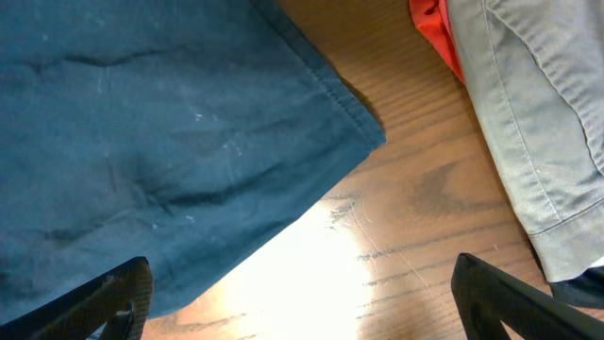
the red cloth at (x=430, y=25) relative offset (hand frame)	Right: 8.4 cm, then up: 7.4 cm, then forward: 14.5 cm
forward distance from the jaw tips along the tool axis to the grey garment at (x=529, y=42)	12.6 cm
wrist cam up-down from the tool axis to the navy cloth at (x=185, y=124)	Up: 0.8 cm
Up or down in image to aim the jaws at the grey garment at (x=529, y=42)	Up
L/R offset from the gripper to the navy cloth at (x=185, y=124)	Left: 8.4 cm
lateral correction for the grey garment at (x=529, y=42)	Right
